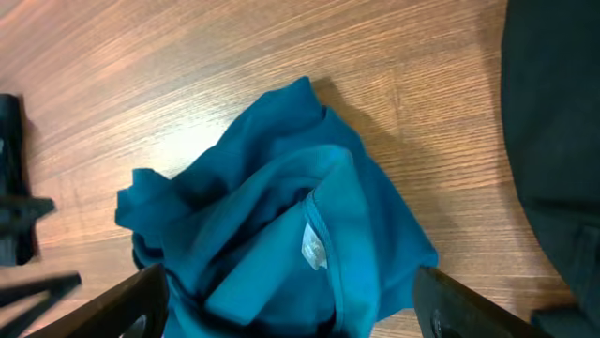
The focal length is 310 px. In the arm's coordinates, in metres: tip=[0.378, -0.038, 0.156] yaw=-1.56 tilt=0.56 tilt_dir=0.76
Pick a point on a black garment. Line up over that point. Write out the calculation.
Black garment: at (550, 43)
Going straight down, the gripper lands at: (363, 219)
Offset right in the picture ≈ 0.103 m
Offset up in the picture ≈ 0.107 m
Picture right, in the arm's axes = (cos(yaw), sin(yaw)) = (cos(-1.56), sin(-1.56)) = (0.011, -1.000)
Picture up, in the arm's axes = (-sin(yaw), cos(yaw)) = (1.000, 0.011)
Move = offset right × picture right + offset up × picture up = 0.103 × (0.011, -1.000) + 0.107 × (1.000, 0.011) = (0.108, -0.102) m
Goal = tip + move = (0.378, -0.038) + (0.108, -0.102) = (0.486, -0.140) m
Distance to move = √(0.108² + (-0.102)²) = 0.149 m
Lined up already (within 0.02 m)? 0.149 ≥ 0.02, so no
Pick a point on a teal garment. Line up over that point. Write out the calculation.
Teal garment: at (255, 286)
Going straight down, the gripper lands at: (363, 219)
Offset right in the picture ≈ -0.073 m
Offset up in the picture ≈ -0.052 m
Picture right, in the arm's axes = (cos(yaw), sin(yaw)) = (cos(-1.56), sin(-1.56)) = (0.011, -1.000)
Picture up, in the arm's axes = (-sin(yaw), cos(yaw)) = (1.000, 0.011)
Move = offset right × picture right + offset up × picture up = -0.073 × (0.011, -1.000) + (-0.052) × (1.000, 0.011) = (-0.053, 0.072) m
Goal = tip + move = (0.378, -0.038) + (-0.053, 0.072) = (0.325, 0.034) m
Distance to move = √((-0.053)² + 0.072²) = 0.089 m
Lined up already (within 0.02 m)? 0.089 ≥ 0.02, so no
